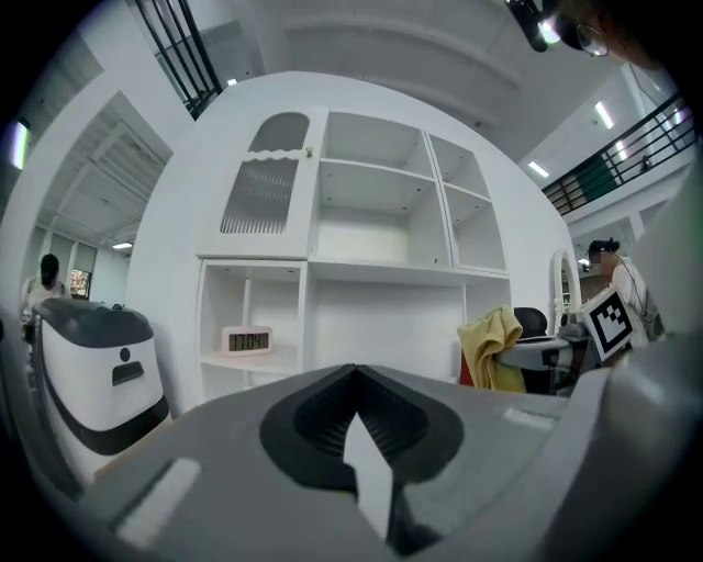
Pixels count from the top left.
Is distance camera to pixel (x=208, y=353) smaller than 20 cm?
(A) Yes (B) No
(B)

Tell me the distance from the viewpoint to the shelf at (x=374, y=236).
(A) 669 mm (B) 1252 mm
(A)

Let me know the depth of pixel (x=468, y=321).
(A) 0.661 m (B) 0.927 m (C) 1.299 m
(A)

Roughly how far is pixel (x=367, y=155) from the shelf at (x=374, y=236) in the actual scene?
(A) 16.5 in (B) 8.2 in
(A)

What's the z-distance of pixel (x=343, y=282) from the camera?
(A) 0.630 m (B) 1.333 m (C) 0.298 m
(A)

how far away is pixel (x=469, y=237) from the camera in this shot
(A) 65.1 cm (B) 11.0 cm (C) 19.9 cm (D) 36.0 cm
(A)

